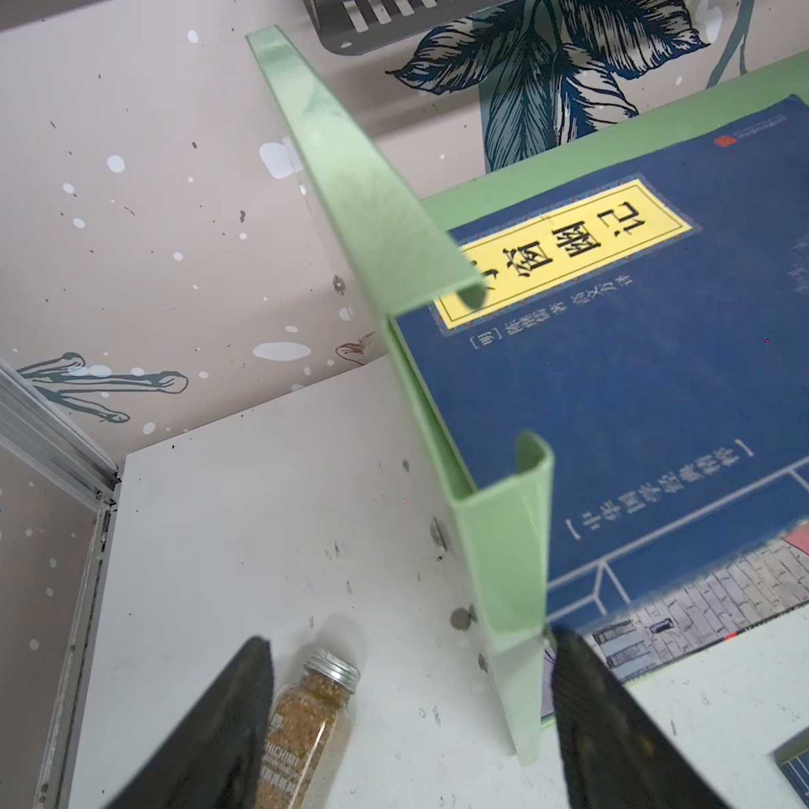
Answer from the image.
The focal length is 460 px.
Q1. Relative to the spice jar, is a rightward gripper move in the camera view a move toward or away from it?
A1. Away from

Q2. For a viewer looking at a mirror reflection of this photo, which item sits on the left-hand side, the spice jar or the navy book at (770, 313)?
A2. The navy book

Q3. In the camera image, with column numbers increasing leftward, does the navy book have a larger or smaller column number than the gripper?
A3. Smaller

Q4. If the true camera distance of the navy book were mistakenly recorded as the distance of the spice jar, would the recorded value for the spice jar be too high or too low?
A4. Too low

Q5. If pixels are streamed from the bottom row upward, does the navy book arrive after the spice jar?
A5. Yes

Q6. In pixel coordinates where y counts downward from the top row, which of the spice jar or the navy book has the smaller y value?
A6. The navy book

